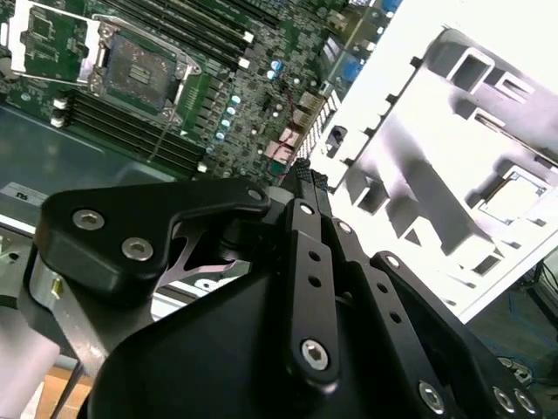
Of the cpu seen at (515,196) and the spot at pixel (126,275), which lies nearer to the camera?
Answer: The spot at pixel (126,275)
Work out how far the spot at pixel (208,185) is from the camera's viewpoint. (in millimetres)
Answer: Around 106 millimeters
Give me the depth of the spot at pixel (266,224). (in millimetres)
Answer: Around 110 millimeters
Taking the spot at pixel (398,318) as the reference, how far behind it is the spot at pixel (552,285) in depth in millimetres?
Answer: Around 1058 millimeters
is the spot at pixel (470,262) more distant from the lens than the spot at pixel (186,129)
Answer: No
